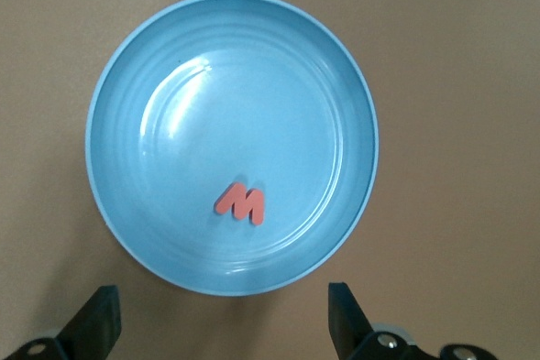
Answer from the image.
What horizontal-and-vertical displacement aligns the gripper with the red letter? In cm, please.
Answer:
The planar move that aligns the end effector with the red letter is 0.9 cm to the right and 1.9 cm up.
In the direction the gripper is pointing, how far off is the round sky blue matte plate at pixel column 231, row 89? In cm, please.
Answer:
The forward offset of the round sky blue matte plate from the gripper's fingertips along the gripper's axis is 10.0 cm.
Forward gap along the tool axis between gripper tips and the red letter? In cm, please.
Answer:
For the fingertips to be even with the red letter, the arm must advance 8.7 cm.
In the image, to point at the round sky blue matte plate, up or down for the end effector?
Answer:
In the camera picture, the vertical way to aim at the round sky blue matte plate is up.
